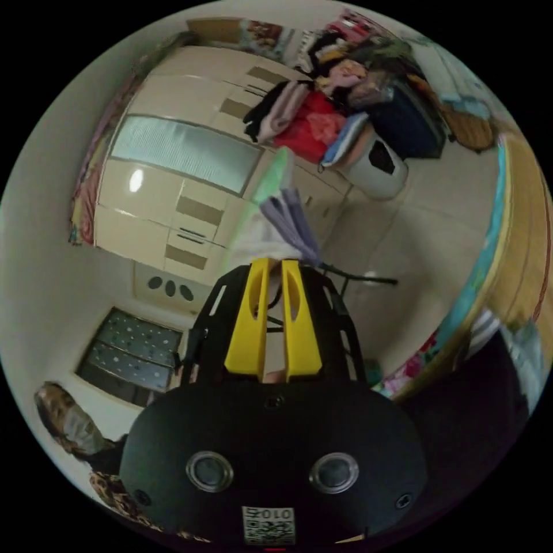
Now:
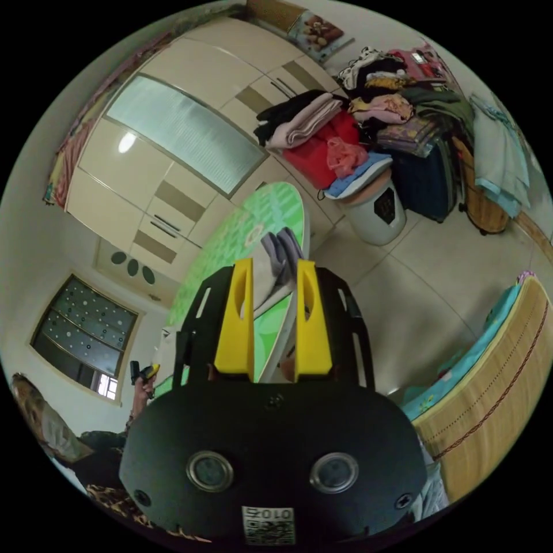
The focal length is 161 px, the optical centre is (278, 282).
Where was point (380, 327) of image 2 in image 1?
[413, 274]
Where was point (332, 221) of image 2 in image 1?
[341, 192]
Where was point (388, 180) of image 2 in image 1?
[373, 134]
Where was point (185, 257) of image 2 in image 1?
[215, 260]
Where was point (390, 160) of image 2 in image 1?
[366, 115]
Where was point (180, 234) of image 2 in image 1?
[205, 240]
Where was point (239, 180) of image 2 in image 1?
[246, 178]
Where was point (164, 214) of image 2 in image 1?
[188, 225]
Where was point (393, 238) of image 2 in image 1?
[401, 188]
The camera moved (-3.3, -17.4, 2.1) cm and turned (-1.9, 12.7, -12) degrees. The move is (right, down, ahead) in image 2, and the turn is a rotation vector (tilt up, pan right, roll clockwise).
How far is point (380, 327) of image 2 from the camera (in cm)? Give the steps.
Match in image 1: (413, 274)
Lens distortion: too large to triangulate
Depth by eye ~ 71.3 cm
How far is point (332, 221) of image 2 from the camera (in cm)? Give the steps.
Match in image 1: (341, 192)
Lens distortion: too large to triangulate
Depth by eye ~ 118.7 cm
